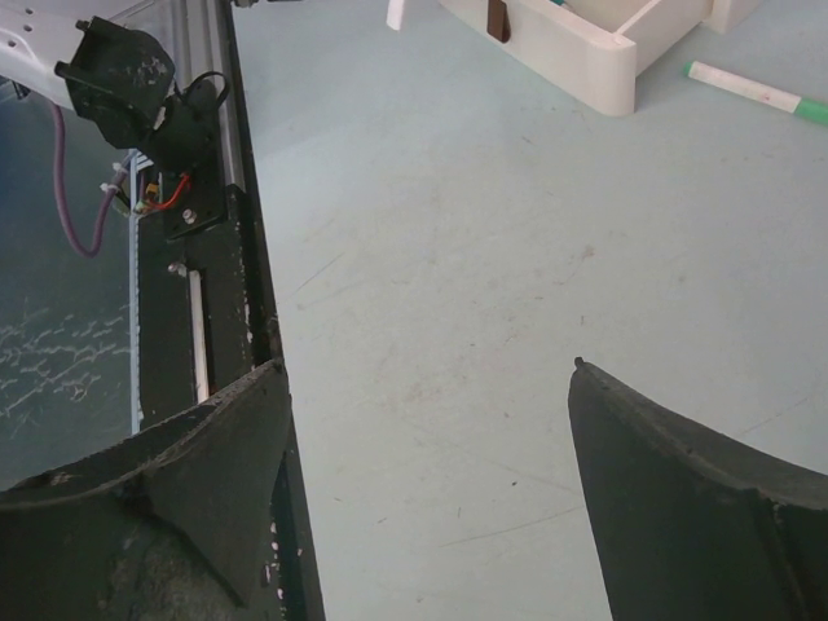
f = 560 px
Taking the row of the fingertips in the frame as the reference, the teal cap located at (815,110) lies above it.
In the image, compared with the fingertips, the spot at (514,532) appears lower.
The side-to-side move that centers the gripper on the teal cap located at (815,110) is 28.6 centimetres right.
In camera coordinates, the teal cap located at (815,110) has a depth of 41.1 centimetres.
